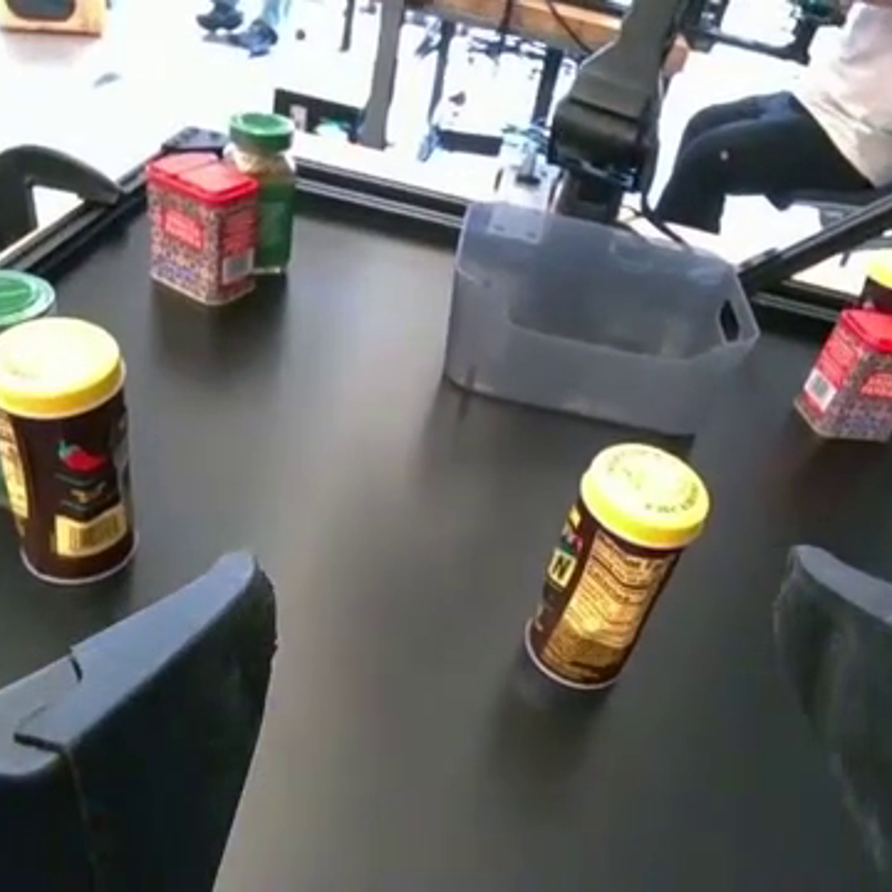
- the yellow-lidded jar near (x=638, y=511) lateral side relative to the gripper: right
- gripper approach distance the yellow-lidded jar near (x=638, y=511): 20 centimetres
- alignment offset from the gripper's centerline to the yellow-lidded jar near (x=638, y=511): right: 6 centimetres; down: 7 centimetres
